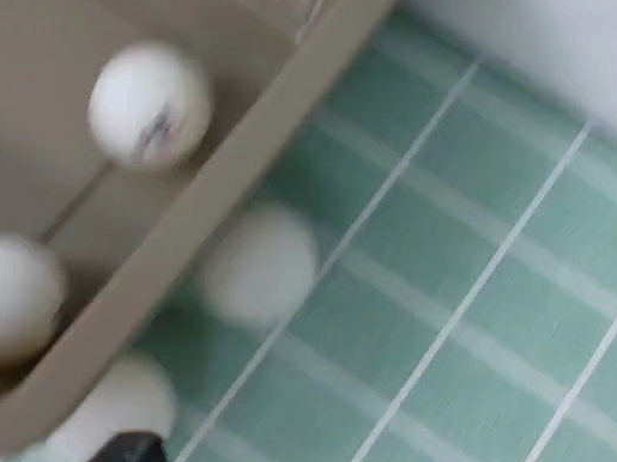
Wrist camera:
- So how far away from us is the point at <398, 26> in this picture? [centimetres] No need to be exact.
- roughly 41 cm
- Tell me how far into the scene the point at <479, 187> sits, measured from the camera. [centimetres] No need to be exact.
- roughly 39 cm
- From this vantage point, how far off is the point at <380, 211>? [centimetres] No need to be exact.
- roughly 39 cm
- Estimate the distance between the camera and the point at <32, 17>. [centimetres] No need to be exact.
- roughly 41 cm
